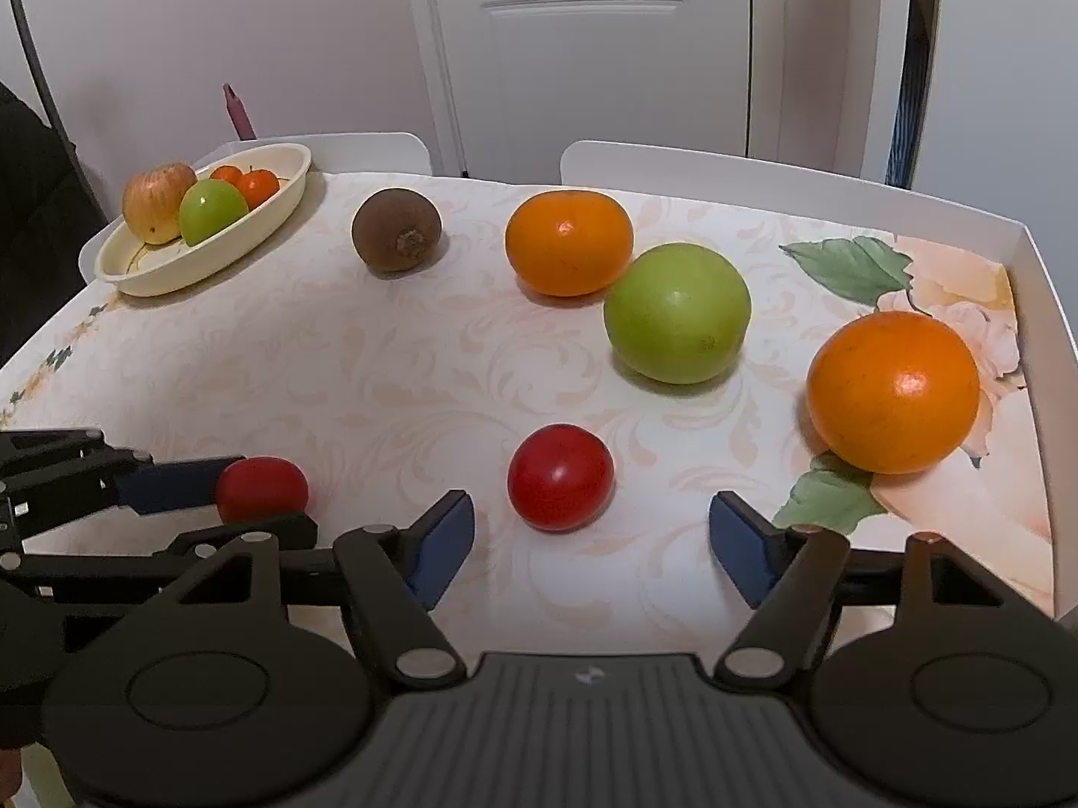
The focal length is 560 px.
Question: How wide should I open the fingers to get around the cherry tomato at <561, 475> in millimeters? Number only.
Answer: 32

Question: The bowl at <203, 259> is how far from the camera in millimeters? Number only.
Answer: 295

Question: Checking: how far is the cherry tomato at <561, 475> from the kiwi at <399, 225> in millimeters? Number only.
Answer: 180

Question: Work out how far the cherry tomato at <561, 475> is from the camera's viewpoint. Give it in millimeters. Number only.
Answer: 161

